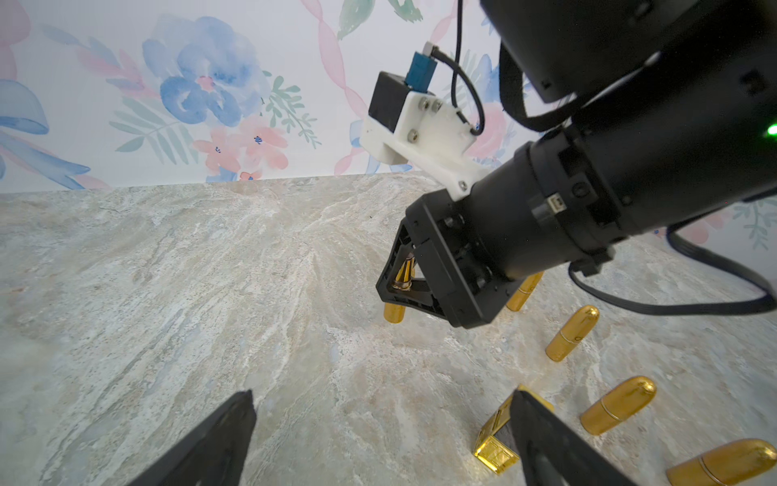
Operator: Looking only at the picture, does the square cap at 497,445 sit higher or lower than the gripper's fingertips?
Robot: lower
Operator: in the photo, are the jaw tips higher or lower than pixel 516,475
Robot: higher
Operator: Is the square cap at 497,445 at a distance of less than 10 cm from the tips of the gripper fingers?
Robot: no
